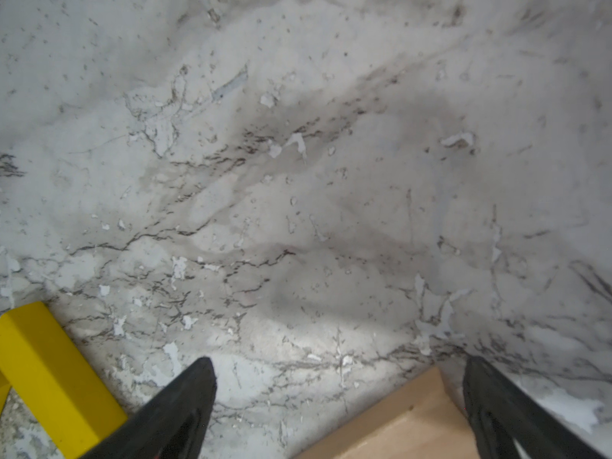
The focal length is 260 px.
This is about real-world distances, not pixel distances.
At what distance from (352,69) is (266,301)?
0.097 m

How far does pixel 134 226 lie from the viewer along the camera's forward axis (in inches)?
5.31

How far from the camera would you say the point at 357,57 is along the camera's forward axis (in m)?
0.095

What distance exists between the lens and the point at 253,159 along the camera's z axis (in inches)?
4.42

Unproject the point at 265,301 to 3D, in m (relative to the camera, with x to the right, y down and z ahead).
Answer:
(-0.018, 0.031, 0.120)

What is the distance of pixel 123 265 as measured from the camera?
0.461ft

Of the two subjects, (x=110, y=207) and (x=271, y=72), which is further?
(x=110, y=207)

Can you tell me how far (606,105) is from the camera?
74mm

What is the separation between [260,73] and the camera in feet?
0.349

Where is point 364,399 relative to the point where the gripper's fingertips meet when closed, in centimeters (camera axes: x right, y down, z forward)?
(1.6, 2.0, 1.7)

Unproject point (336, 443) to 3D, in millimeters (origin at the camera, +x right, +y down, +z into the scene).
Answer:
(14, 86, 111)

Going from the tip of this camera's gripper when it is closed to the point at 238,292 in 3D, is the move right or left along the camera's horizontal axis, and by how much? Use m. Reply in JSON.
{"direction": "left", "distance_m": 0.041}

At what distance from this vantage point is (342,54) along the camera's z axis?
0.315 feet

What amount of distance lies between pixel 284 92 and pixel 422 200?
6.8 centimetres

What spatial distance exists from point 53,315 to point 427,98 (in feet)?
0.713

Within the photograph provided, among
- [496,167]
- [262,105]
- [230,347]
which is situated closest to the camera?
[496,167]

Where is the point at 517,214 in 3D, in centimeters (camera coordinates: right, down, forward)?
(7.7, -0.5, 8.6)

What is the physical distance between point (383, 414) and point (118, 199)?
15.2 centimetres

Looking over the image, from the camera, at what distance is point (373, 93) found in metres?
0.095

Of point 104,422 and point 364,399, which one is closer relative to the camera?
point 364,399

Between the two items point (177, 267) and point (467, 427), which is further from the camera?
point (177, 267)

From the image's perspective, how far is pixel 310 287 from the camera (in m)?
0.113

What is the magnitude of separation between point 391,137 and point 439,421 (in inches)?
3.95

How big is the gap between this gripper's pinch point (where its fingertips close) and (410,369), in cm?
3.6

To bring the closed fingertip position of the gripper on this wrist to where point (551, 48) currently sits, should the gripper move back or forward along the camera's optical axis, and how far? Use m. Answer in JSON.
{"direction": "back", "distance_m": 0.019}

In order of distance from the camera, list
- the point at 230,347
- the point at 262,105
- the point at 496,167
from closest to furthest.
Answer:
the point at 496,167
the point at 262,105
the point at 230,347

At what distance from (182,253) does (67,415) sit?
0.333 feet
